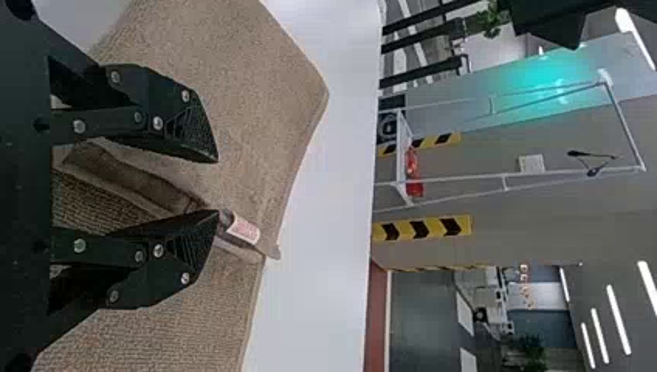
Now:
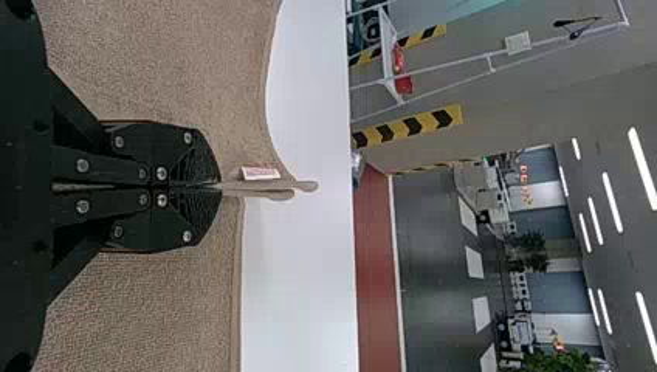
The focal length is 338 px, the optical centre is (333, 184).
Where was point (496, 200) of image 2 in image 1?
[495, 299]
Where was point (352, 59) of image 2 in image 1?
hidden
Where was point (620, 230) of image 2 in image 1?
[628, 352]
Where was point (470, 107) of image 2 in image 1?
[481, 221]
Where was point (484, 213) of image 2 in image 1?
[481, 310]
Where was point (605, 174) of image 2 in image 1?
[609, 288]
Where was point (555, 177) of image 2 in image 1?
[556, 279]
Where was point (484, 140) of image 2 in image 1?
[492, 252]
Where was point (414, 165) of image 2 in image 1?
[416, 265]
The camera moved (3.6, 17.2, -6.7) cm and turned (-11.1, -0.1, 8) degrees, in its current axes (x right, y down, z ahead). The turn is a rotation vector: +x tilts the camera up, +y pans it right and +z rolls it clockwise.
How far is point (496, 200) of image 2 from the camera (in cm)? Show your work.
In image 1: (495, 299)
Lens distortion: small
With the camera's turn undone = (495, 299) rotated by (11.1, 0.1, -8) degrees = (499, 208)
Disparity in y = 208 - 200 = 8 px, too small to triangulate
Estimated depth ≈ 818.8 cm
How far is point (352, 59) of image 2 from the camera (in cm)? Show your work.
In image 1: hidden, so can't triangulate
Estimated depth ≈ 252.3 cm
